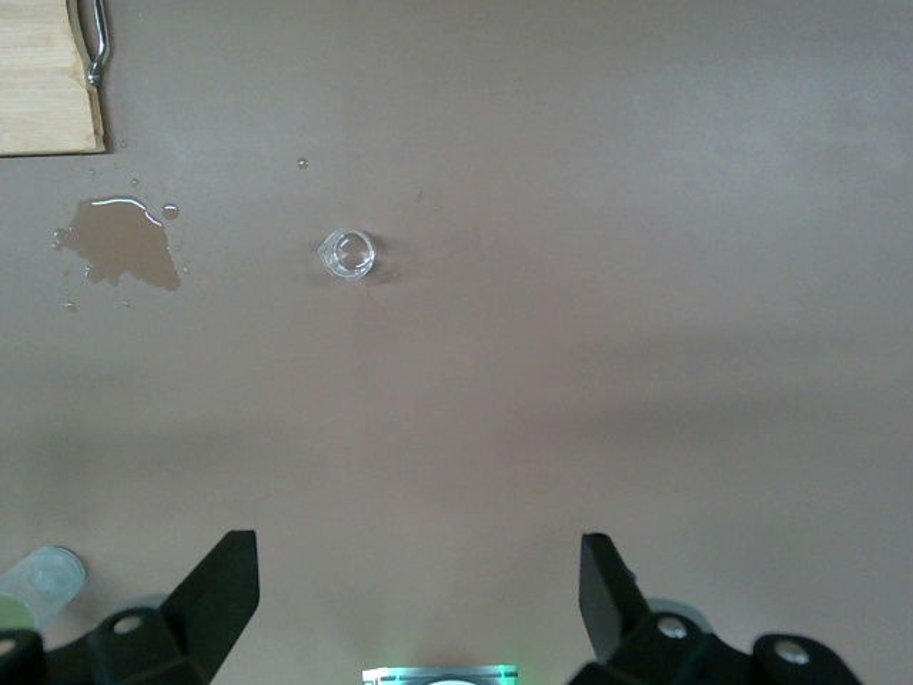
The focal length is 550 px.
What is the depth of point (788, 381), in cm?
62.0
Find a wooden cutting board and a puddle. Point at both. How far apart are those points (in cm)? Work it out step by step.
Wooden cutting board: pixel (49, 103), depth ≈ 52.2 cm
Puddle: pixel (116, 234), depth ≈ 56.9 cm
Gap across the image ≈ 12.1 cm
Depth gap = 56.9 - 52.2 = 4.7 cm
Straight-line distance = √(gap across the image² + depth gap²) = √(12.1² + 4.7²) = 13.0 cm
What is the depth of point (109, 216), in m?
0.565
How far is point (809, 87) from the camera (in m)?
0.551
